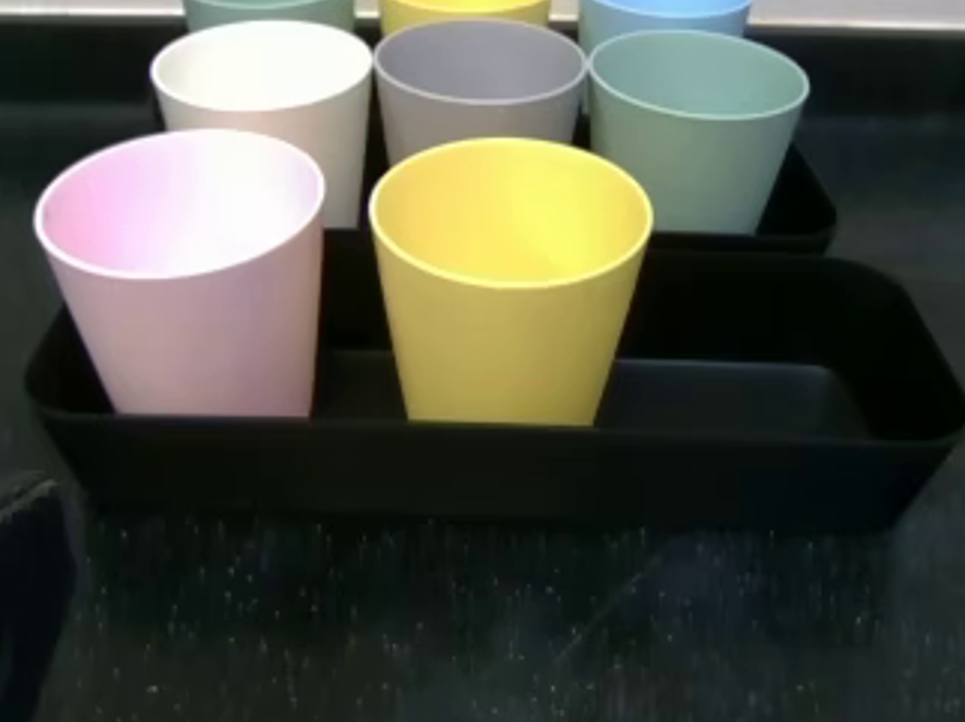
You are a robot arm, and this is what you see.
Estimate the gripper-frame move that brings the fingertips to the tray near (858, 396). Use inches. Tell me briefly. Move 4.4 inches right, 4.4 inches down and 7.9 inches forward.
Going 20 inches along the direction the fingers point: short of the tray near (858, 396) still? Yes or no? no
